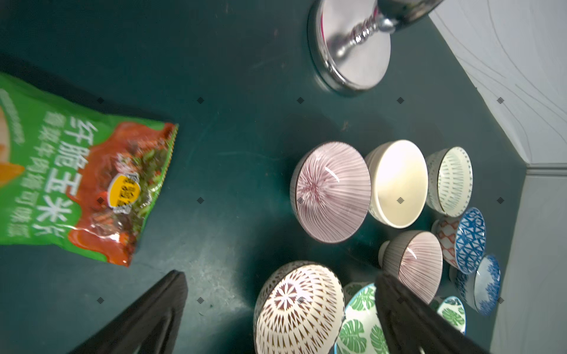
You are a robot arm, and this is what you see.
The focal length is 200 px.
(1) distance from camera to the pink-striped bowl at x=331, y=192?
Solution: ~11.0 inches
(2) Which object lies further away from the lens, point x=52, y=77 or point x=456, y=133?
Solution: Point x=456, y=133
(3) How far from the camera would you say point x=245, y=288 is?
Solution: ~9.6 inches
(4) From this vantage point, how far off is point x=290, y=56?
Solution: ~10.3 inches
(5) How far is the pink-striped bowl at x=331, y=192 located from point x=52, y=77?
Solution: ~12.0 inches
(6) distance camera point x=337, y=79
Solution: ~10.9 inches
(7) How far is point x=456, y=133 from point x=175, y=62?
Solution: ~21.6 inches
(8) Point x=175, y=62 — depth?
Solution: ~8.1 inches
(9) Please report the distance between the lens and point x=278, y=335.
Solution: ~9.3 inches
